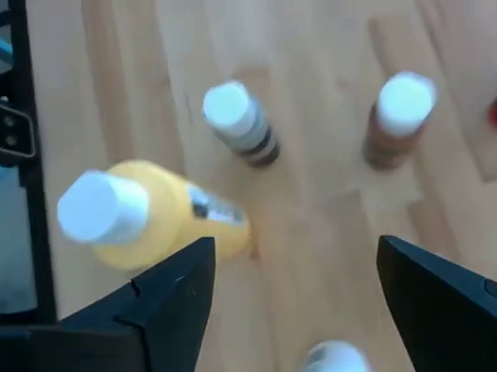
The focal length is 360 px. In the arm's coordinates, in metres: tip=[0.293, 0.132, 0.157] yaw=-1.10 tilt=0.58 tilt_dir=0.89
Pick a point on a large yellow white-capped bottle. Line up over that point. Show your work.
Large yellow white-capped bottle: pixel (135, 212)
Spot straight below the gripper: (342, 252)
Gap right in the picture: about -0.071 m
Gap up in the picture: about 0.016 m
Picture right, in the arm's axes = (cos(yaw), sin(yaw)) = (cos(-1.10), sin(-1.10)) = (0.454, -0.891)
Picture up, in the arm's axes = (-sin(yaw), cos(yaw)) = (0.891, 0.454)
Move = gap right * picture right + gap up * picture up = -0.071 * (0.454, -0.891) + 0.016 * (0.891, 0.454) = (-0.018, 0.071) m
New position = tip + move = (0.293, 0.132) + (-0.018, 0.071) = (0.275, 0.203) m
Length of the move = sqrt((-0.018)^2 + 0.071^2) = 0.073 m
Already lined up (within 0.02 m)? 0.073 >= 0.02, so no
